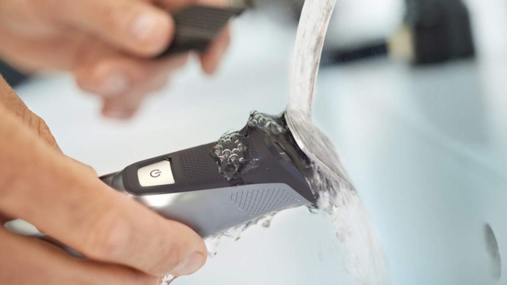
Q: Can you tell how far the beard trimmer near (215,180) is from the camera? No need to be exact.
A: About 26 cm.
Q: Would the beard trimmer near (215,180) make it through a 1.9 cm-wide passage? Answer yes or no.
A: no
